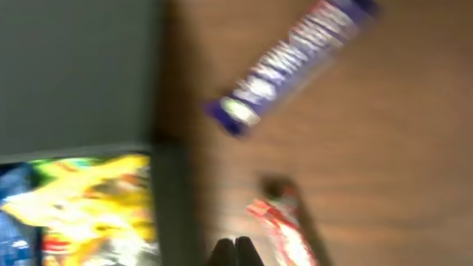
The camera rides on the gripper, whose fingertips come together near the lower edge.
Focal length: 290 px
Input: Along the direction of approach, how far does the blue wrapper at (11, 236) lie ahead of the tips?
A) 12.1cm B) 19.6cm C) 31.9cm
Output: A)
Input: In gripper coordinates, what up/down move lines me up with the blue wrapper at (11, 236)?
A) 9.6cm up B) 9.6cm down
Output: B)
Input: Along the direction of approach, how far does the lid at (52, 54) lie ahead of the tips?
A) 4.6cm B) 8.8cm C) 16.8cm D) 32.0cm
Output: C)
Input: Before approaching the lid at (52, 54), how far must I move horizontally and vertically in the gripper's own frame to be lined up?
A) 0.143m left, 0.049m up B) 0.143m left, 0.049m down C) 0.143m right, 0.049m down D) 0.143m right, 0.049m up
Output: A)
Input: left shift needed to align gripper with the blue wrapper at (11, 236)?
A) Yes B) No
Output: A)
